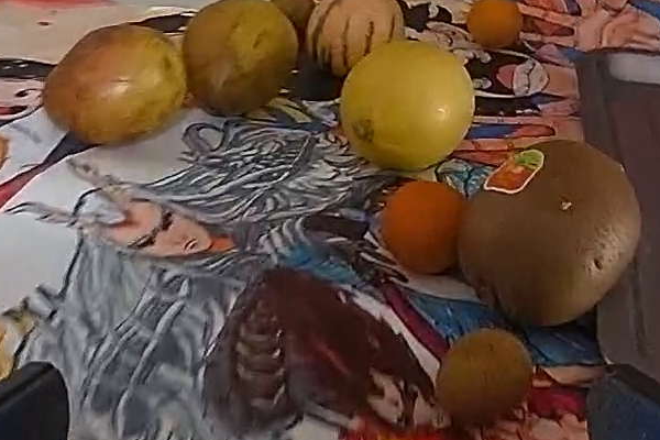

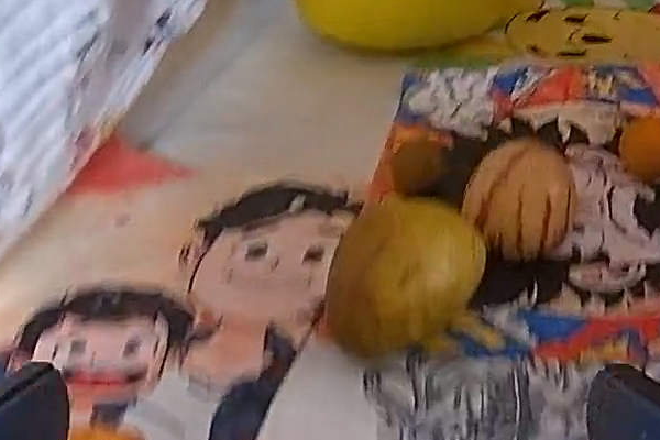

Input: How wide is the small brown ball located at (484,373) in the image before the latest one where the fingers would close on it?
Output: Around 3.0 centimetres.
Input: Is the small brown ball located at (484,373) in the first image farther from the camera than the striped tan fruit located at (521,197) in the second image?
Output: Nope.
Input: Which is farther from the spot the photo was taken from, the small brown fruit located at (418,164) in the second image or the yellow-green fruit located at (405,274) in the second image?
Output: The small brown fruit.
